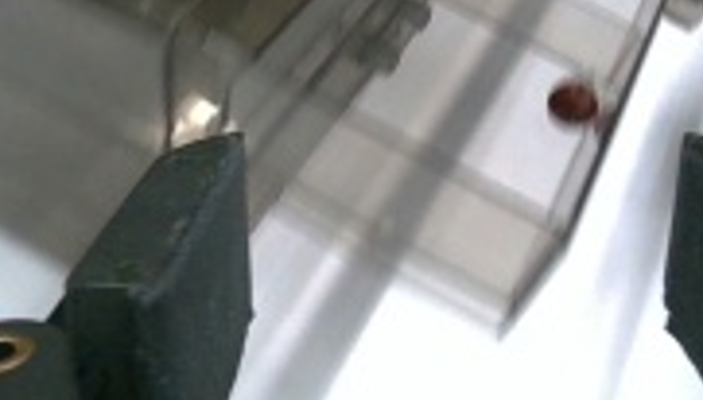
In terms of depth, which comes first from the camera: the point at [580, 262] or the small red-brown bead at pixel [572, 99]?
The small red-brown bead at pixel [572, 99].
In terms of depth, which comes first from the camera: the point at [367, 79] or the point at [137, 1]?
The point at [137, 1].
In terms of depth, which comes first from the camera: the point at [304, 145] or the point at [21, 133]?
The point at [304, 145].
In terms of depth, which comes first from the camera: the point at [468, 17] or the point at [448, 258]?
The point at [448, 258].
